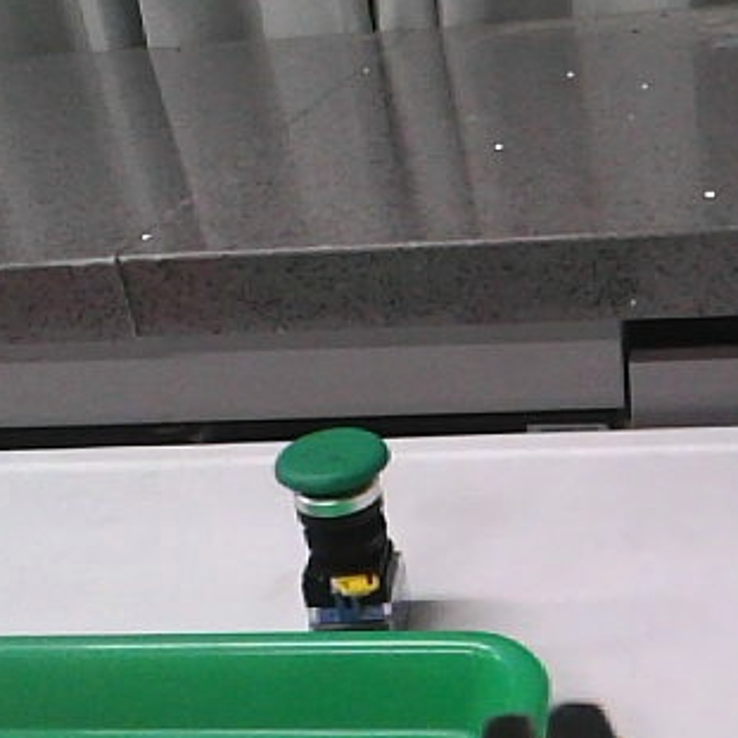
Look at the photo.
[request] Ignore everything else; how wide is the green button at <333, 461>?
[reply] 36 millimetres
